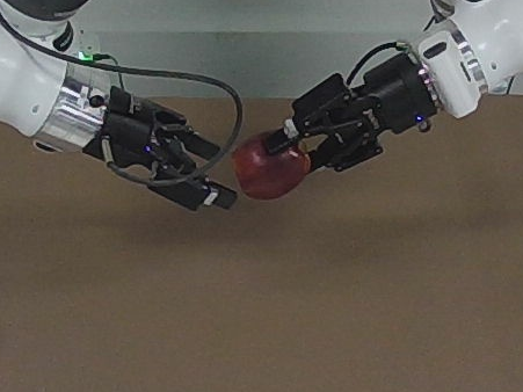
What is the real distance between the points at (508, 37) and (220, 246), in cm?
51.7
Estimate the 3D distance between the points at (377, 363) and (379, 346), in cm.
2.6
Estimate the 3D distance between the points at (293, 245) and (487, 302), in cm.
28.7
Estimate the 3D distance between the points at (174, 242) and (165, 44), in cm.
103.5
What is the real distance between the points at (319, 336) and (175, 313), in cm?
20.1
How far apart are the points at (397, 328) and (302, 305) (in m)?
0.14
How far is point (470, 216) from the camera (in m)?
1.10
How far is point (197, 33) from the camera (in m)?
1.93
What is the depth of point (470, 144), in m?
1.18
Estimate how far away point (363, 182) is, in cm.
113.7
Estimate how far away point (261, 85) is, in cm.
207.2
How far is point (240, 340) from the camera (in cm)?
96.8
